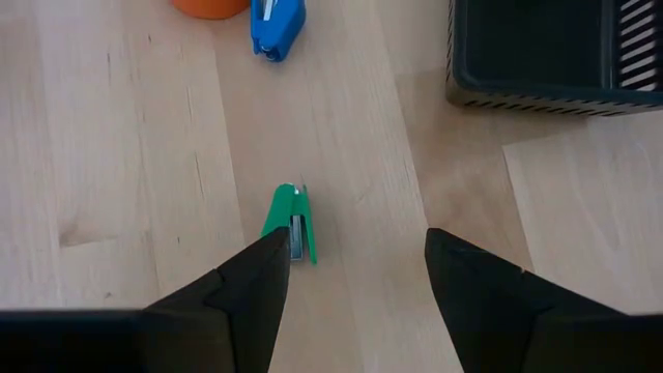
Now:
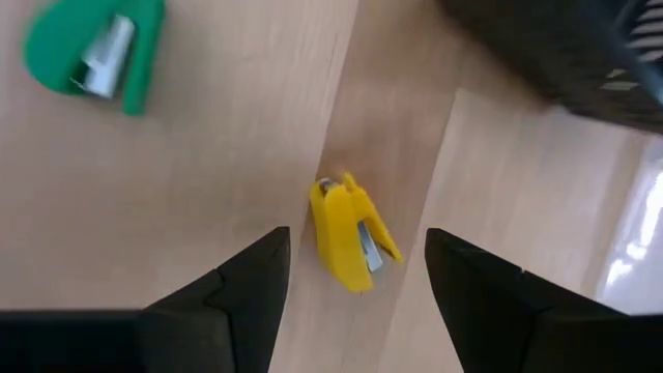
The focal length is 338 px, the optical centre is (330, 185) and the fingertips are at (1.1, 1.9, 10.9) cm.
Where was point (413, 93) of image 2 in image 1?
[472, 165]
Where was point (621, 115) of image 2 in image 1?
[640, 107]
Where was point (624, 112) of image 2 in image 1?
[639, 105]
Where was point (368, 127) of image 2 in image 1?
[453, 201]
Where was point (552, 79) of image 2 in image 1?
[569, 107]
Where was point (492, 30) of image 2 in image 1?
[503, 103]
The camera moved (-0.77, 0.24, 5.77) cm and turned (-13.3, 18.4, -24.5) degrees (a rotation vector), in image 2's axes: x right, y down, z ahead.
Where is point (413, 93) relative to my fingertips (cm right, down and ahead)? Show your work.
Match in image 1: (472, 165)
Lens distortion: small
With the camera's turn undone = (472, 165) rotated by (13.3, -18.4, 24.5) degrees = (372, 126)
Disparity in x = 372 - 413 = -41 px
Pixels from centre = 372 - 330 = 42 px
Depth = (focal length · move right - pixels from centre · move ahead) / disparity = (338 · (-0.77) - 42 · 5.77) / (-41) = (-260.26 - 242.34) / (-41) = -502.6 / (-41) = 12.3 cm
Right of the camera = (x - centre x) · depth / focal length = (413 - 330) · 12.3 / 338 = 3.0 cm
Down from the camera = (y - centre y) · depth / focal length = (93 - 185) · 12.3 / 338 = -3.3 cm
Offset = (right, down, depth) - fingertips = (3.0, -3.3, 12.3) - (1.1, 1.9, 10.9) = (1.9, -5.2, 1.4) cm
Would closing now pinch that exact spot? no
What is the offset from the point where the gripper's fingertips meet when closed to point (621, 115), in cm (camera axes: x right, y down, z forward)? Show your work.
Match in image 1: (640, 107)
Lens distortion: small
With the camera's turn undone = (640, 107) rotated by (13.3, -18.4, 24.5) degrees = (508, 142)
Disparity in x = 508 - 621 = -113 px
Pixels from centre = 508 - 330 = 178 px
Depth = (focal length · move right - pixels from centre · move ahead) / disparity = (338 · (-0.77) - 178 · 5.77) / (-113) = (-260.26 - 1027.06) / (-113) = -1287.32 / (-113) = 11.4 cm
Right of the camera = (x - centre x) · depth / focal length = (621 - 330) · 11.4 / 338 = 9.8 cm
Down from the camera = (y - centre y) · depth / focal length = (115 - 185) · 11.4 / 338 = -2.4 cm
Offset = (right, down, depth) - fingertips = (9.8, -2.4, 11.4) - (1.1, 1.9, 10.9) = (8.7, -4.3, 0.5) cm
Would closing now pinch that exact spot? no
